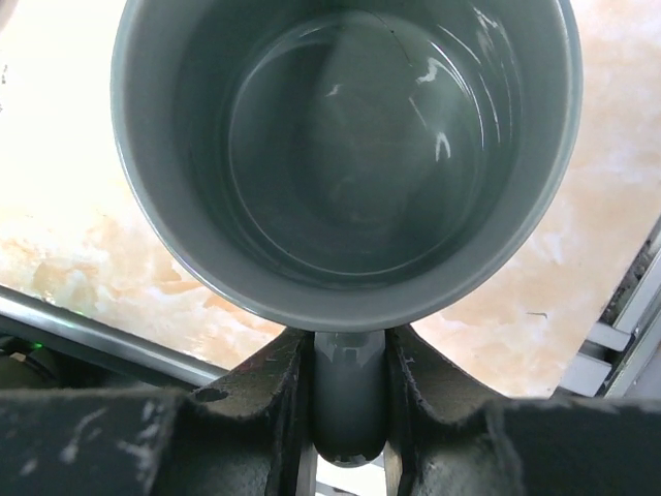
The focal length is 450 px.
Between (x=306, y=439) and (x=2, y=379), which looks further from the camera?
(x=2, y=379)

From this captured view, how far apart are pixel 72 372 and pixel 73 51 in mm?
148

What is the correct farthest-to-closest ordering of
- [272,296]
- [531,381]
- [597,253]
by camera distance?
[531,381] → [597,253] → [272,296]

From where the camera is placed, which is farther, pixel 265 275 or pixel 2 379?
pixel 2 379

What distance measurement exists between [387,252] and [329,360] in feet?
0.196

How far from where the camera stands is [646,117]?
168mm

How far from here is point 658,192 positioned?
0.575 feet

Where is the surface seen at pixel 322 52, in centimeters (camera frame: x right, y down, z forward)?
(-0.2, -6.6, 15.2)

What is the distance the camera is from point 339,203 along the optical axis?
16.0 centimetres

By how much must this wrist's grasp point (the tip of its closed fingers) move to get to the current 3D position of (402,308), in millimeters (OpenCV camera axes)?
(8, -9, -55)

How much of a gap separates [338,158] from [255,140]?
2.9cm

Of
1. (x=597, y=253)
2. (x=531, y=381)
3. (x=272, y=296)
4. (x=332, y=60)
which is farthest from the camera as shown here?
(x=531, y=381)

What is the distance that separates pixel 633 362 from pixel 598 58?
6.11 inches

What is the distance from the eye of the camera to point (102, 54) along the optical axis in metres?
0.191

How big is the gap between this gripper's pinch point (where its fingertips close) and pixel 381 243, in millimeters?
28

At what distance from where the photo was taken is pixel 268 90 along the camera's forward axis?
0.150 meters

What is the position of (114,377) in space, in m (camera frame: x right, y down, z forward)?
(-0.107, 0.064, 0.228)

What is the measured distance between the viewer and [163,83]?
0.345ft

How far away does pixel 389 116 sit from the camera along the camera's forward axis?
0.155 m

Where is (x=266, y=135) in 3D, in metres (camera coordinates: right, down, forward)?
(-0.021, -0.037, 0.151)

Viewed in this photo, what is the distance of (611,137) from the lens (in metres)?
0.172

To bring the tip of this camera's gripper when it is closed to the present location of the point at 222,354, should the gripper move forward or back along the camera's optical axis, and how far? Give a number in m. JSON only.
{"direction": "forward", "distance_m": 0.075}

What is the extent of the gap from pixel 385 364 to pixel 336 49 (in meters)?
0.106

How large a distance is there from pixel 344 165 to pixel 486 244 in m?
0.072

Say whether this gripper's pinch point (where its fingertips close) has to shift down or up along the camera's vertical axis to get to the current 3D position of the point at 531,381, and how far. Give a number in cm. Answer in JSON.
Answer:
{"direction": "down", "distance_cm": 4.3}

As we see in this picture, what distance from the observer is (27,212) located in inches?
8.49

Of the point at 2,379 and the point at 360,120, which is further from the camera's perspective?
the point at 2,379
